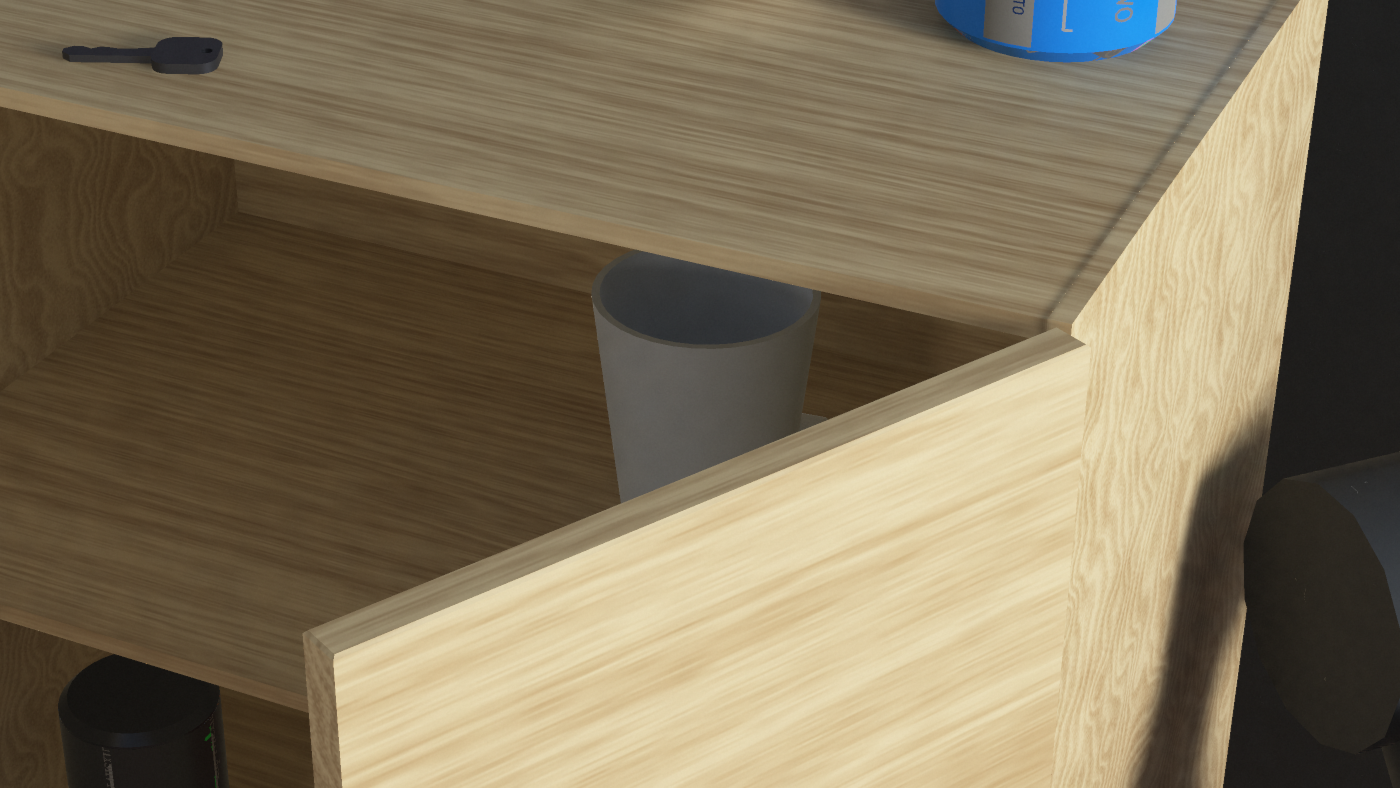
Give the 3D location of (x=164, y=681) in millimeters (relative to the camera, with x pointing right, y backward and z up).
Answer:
(-222, -1160, -119)

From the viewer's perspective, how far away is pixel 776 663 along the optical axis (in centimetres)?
75.2

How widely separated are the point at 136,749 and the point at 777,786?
0.43 metres

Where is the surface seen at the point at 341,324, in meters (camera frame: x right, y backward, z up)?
(-0.157, -1.226, 0.031)

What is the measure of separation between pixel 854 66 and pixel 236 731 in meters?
0.55

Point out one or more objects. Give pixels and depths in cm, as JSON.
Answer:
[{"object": "key", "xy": [159, 56], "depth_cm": 93.3}]

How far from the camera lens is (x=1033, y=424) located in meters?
0.78

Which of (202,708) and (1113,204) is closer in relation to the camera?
(1113,204)

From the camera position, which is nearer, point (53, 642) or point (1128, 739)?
point (1128, 739)

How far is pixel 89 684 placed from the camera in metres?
1.16

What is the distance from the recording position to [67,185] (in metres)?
1.19

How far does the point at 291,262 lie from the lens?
4.183ft

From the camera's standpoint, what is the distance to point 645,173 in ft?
2.85

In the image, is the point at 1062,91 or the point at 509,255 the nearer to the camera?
the point at 1062,91

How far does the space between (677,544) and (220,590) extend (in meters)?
0.39

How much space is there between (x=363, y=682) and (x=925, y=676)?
0.652 feet

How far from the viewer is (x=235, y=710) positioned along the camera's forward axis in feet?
4.41

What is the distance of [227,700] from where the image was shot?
1.35 meters
